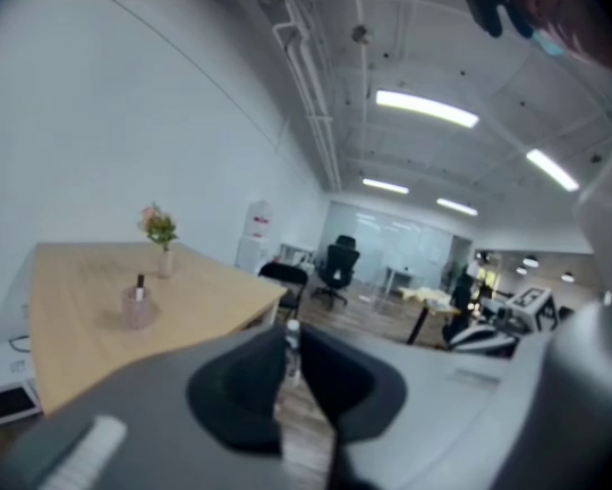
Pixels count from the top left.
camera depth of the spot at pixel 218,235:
5.4 feet
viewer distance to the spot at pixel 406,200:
17.2 feet
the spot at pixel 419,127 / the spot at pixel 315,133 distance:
7.7 feet
